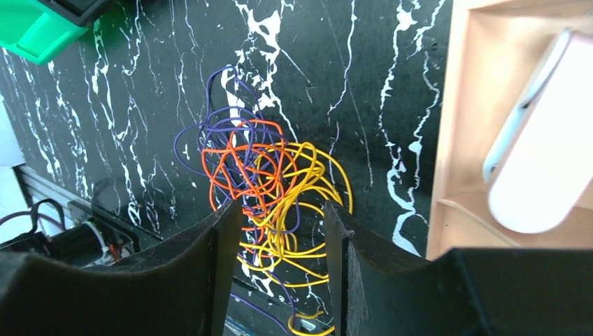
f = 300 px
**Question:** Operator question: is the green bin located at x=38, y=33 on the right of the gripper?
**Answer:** no

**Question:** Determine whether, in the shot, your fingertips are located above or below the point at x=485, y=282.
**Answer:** above

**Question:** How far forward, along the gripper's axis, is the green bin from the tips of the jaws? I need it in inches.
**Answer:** 8.3 inches

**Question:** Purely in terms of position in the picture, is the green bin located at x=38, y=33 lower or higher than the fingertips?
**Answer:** higher

